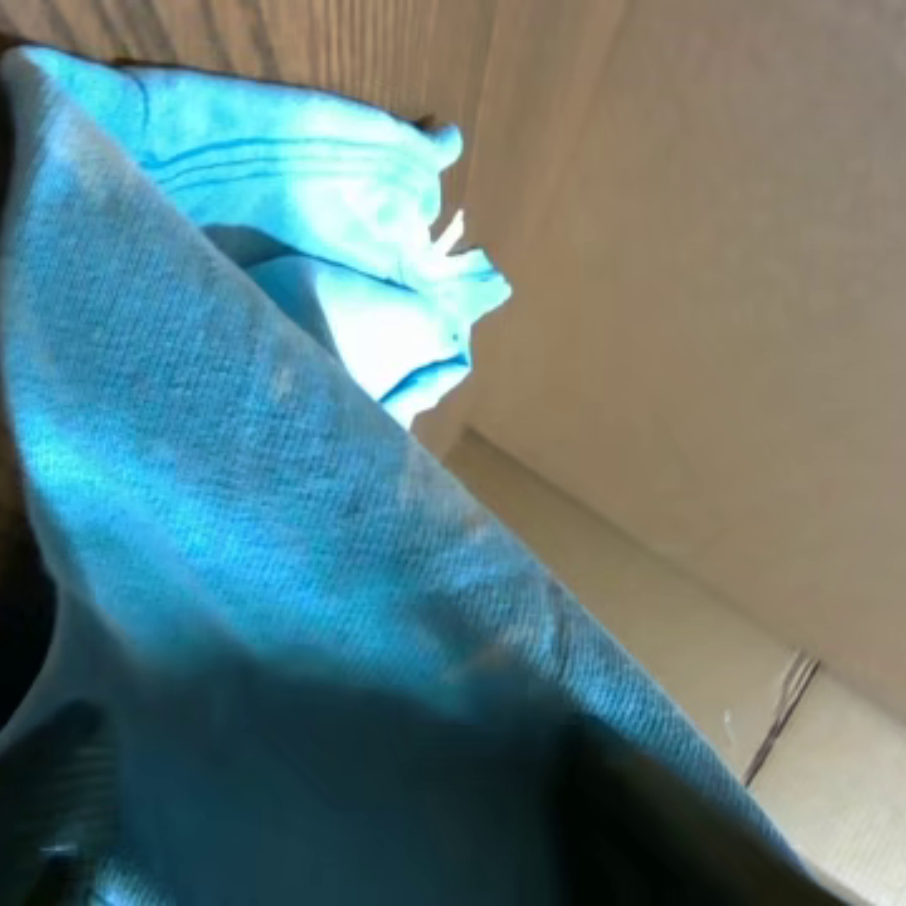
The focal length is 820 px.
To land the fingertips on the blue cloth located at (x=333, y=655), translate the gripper 0.0 cm to the right, 1.8 cm up and 0.6 cm back.
